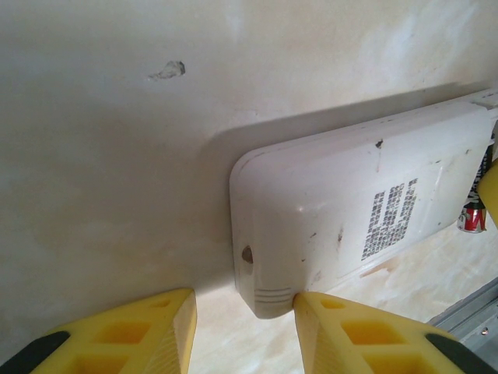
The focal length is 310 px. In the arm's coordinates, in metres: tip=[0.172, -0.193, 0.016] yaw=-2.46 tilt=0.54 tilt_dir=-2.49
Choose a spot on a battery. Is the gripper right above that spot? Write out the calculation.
Battery: pixel (471, 221)
Spot straight below the gripper: (246, 301)
Offset right in the image ≈ 0.107 m
Offset up in the image ≈ 0.001 m
Image right, in the arm's axes = (cos(yaw), sin(yaw)) = (cos(-2.46), sin(-2.46)) = (-0.777, -0.630)
Image up, in the arm's axes = (-sin(yaw), cos(yaw)) = (0.630, -0.777)
Move = offset right × image right + offset up × image up = 0.107 × (-0.777, -0.630) + 0.001 × (0.630, -0.777) = (-0.083, -0.068) m
Target = tip + move = (0.172, -0.193) + (-0.083, -0.068) = (0.089, -0.261) m
Distance to move = √((-0.083)² + (-0.068)²) = 0.107 m
Lined up (within 0.02 m)? 0.107 ≥ 0.02, so no
